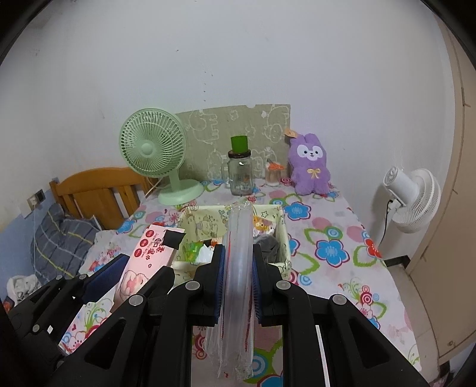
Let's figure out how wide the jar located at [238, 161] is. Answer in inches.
The jar located at [238, 161]: about 2.7 inches.

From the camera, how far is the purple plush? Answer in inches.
It's roughly 21.4 inches from the lens.

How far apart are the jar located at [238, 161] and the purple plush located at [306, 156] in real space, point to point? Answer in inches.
Around 8.6 inches, point to point.

